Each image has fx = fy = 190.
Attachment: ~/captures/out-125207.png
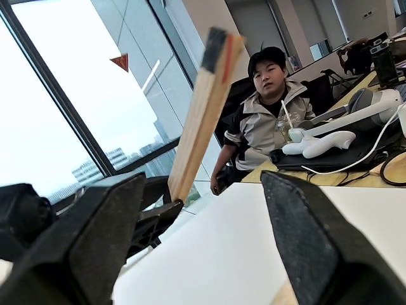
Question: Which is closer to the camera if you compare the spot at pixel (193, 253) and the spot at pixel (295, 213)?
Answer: spot at pixel (295, 213)

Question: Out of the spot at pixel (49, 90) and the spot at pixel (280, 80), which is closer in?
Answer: spot at pixel (280, 80)

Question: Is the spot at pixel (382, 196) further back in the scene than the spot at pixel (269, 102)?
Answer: nope

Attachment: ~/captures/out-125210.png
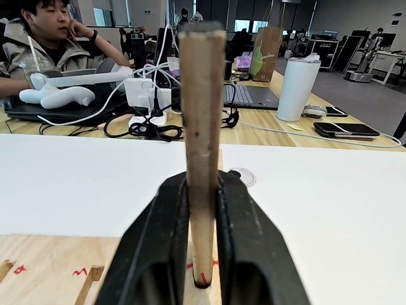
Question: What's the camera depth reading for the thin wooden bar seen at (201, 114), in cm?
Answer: 6.0

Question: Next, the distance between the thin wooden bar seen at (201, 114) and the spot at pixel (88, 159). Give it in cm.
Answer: 38.3

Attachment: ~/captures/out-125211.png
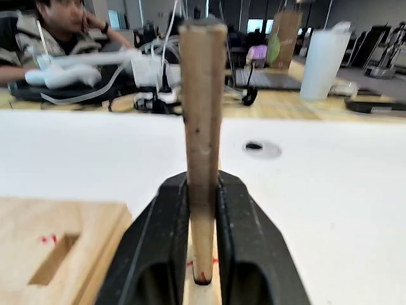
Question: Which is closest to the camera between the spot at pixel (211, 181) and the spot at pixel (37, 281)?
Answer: spot at pixel (211, 181)

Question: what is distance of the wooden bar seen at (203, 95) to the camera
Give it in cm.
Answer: 5.8

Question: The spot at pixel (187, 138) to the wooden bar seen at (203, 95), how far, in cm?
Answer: 1.6

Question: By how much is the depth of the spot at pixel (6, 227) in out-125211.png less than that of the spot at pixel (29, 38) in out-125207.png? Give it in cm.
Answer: 113.2

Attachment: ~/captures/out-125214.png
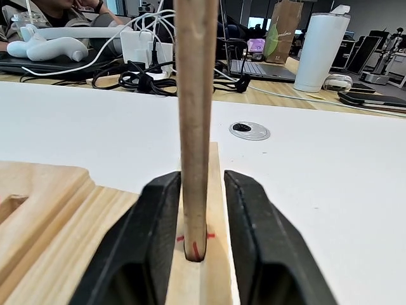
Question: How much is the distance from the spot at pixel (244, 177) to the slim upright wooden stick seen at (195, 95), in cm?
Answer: 4.6

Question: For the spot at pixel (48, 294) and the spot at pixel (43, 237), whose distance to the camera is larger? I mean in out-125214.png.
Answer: spot at pixel (43, 237)

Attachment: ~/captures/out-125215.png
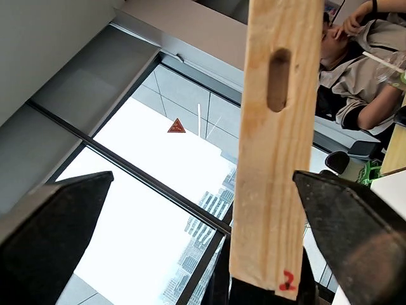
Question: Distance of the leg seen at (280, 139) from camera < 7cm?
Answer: nope

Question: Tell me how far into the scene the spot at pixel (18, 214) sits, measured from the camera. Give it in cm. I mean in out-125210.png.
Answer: 26.0

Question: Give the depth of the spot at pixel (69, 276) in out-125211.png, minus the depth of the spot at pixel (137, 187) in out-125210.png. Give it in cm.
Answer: -20.3

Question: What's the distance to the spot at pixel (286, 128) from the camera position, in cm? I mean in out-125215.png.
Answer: 9.6

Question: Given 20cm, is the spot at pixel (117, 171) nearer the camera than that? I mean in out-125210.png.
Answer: nope

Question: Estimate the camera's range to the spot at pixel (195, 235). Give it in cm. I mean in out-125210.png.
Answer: 9.9

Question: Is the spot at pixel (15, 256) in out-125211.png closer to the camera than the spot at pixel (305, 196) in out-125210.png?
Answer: yep

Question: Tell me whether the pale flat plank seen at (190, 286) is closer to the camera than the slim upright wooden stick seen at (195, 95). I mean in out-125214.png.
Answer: nope

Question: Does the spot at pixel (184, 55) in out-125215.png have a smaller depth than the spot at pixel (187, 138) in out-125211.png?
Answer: nope

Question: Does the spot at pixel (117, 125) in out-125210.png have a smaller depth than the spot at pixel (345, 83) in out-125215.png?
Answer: yep

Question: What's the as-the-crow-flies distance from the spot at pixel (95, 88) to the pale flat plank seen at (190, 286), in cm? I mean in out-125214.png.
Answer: 43.6

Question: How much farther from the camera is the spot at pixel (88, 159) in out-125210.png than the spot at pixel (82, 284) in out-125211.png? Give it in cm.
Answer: 26.5

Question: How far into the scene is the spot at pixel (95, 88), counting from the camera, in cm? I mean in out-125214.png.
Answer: 40.5

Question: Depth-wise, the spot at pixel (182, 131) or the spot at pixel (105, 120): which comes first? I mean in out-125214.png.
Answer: spot at pixel (182, 131)

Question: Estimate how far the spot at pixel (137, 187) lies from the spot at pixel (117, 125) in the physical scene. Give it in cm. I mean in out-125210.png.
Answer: 27.2

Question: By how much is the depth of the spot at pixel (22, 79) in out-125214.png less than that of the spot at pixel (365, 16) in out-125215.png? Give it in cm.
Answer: 43.9

